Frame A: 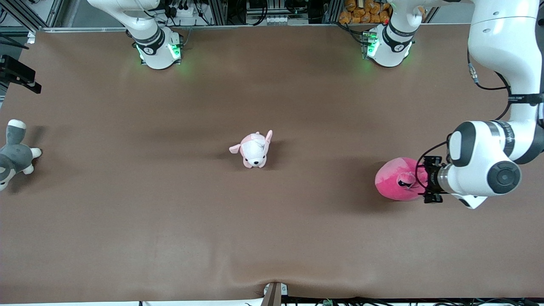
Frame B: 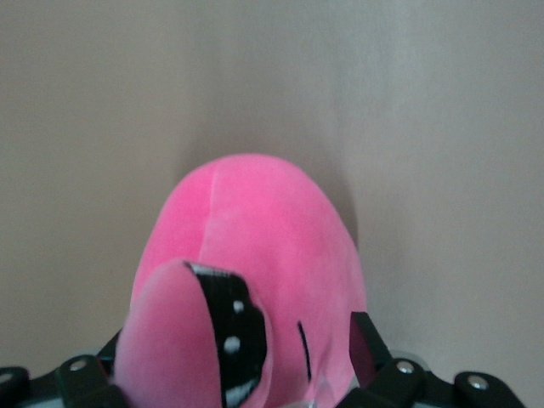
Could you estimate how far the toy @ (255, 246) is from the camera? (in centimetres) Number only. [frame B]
15.6
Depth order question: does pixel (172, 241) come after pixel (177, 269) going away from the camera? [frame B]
yes
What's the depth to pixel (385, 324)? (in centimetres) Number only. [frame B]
21.6
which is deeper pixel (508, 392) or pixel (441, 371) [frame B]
pixel (441, 371)
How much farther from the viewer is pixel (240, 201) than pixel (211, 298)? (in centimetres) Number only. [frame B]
5.1
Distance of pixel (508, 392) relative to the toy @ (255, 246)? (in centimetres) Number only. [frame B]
10.4
